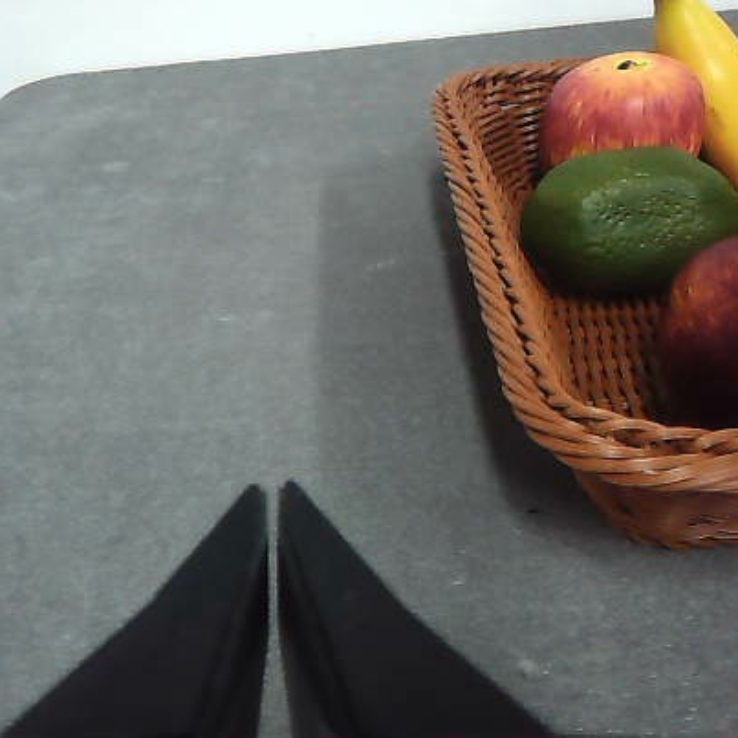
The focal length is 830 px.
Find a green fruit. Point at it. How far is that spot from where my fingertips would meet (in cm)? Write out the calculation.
Where the fingertips would meet: pixel (280, 508), depth ≈ 12.3 cm
Green fruit: pixel (612, 220), depth ≈ 30.8 cm
Forward = object depth - fingertip depth = 30.8 - 12.3 = 18.5 cm
Right of the fingertips ≈ 12.4 cm
Down from the fingertips ≈ -6.2 cm
Straight-line distance = √(forward² + right² + down²) = √(18.5² + 12.4² + (-6.2)²) = 23.1 cm
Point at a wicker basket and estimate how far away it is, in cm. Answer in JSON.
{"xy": [583, 418], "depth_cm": 20.8}
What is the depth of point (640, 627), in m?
0.226
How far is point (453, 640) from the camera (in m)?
0.228
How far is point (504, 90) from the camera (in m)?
0.429
